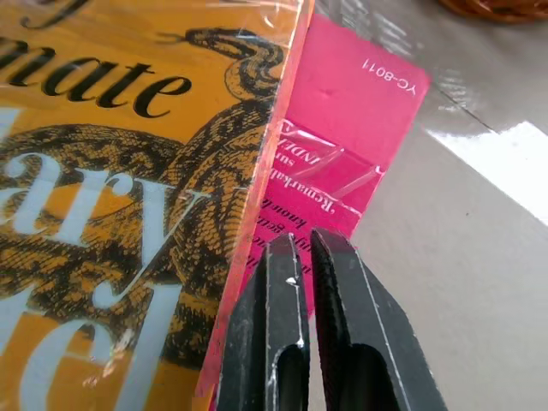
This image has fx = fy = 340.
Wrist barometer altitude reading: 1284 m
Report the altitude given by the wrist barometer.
The wrist barometer gives an altitude of 1284 m.
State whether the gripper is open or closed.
Almost fully closed.
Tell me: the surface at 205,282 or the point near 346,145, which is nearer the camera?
surface at 205,282
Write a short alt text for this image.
Robot gripper above a snake-covered orange book and a pink card.
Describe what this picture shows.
A dark gripper reaches over a pale surface towards an orange book with a snake on its cover and a bright pink printed card partly beneath it, with part of a shiny brown object at the top right.
